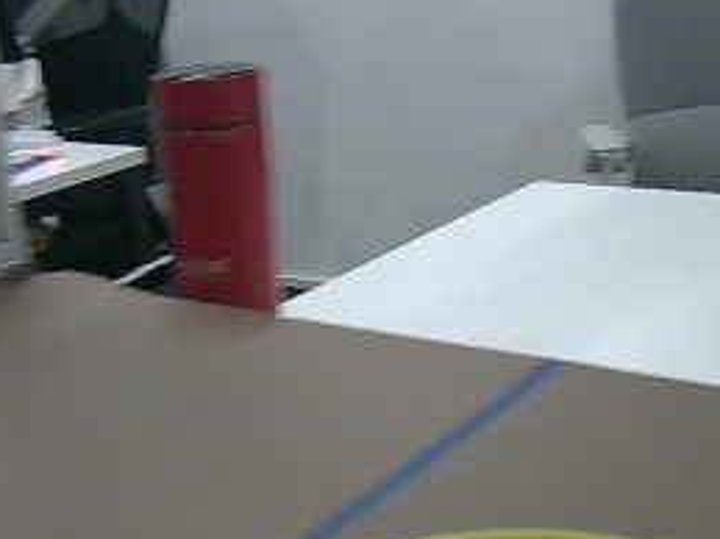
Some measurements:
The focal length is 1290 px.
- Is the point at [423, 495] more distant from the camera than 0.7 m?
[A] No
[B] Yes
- [A] No
